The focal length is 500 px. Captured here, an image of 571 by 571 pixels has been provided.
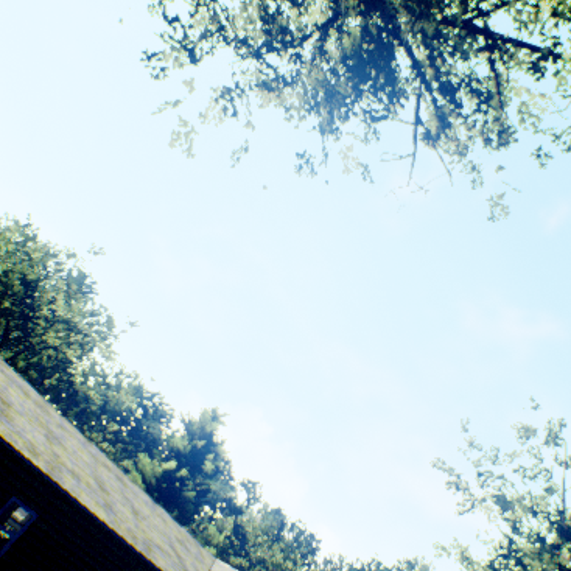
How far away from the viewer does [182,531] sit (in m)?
23.9

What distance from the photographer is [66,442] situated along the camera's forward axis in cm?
1832

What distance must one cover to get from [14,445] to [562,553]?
26.8 m

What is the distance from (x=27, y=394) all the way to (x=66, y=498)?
185 inches

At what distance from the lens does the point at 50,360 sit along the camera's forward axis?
166ft

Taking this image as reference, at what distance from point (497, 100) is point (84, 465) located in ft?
59.6

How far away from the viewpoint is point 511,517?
2758 cm

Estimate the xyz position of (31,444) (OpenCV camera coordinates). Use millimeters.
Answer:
(-7518, 4786, 15104)

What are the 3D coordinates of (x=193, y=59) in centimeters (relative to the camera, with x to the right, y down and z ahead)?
(-239, -595, 1370)

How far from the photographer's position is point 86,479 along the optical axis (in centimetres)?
1699

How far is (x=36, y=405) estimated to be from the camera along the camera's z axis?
18737 millimetres

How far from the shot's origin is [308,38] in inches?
538

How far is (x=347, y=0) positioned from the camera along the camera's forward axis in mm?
11499

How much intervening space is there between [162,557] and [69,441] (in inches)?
216

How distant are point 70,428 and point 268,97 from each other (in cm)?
1501

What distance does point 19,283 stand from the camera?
174 ft

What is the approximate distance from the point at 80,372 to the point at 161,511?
58.5 metres

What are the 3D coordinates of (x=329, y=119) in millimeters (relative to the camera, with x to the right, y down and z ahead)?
(1294, -4718, 14444)
